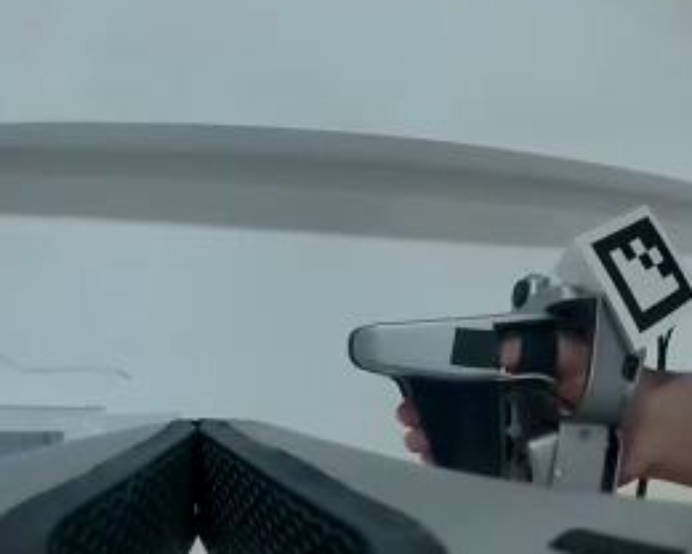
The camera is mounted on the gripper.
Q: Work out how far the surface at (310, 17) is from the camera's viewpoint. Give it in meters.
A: It's roughly 0.721 m from the lens.
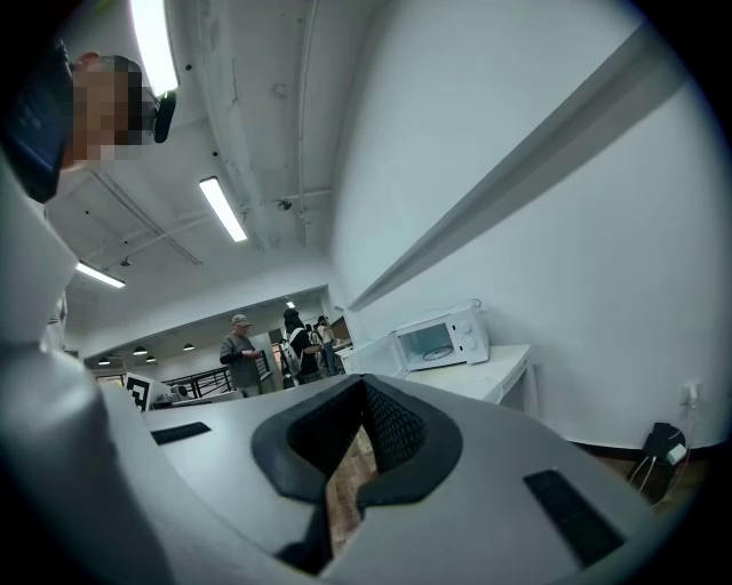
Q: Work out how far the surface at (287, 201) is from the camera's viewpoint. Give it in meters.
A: It's roughly 2.103 m from the lens.
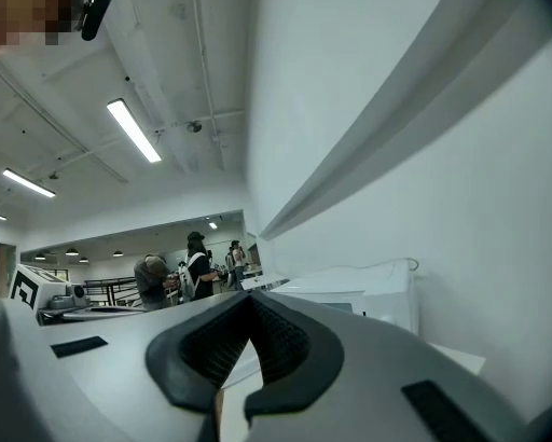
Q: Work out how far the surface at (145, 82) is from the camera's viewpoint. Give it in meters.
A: It's roughly 1.155 m from the lens.
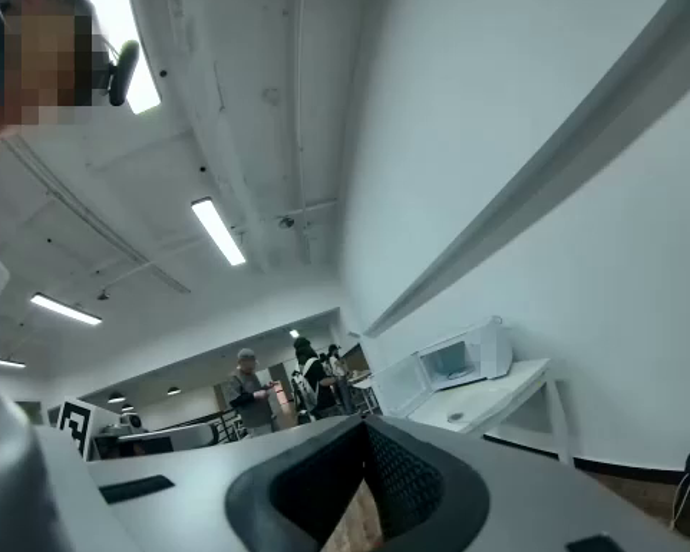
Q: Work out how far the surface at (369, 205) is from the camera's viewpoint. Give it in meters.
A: It's roughly 2.012 m from the lens.
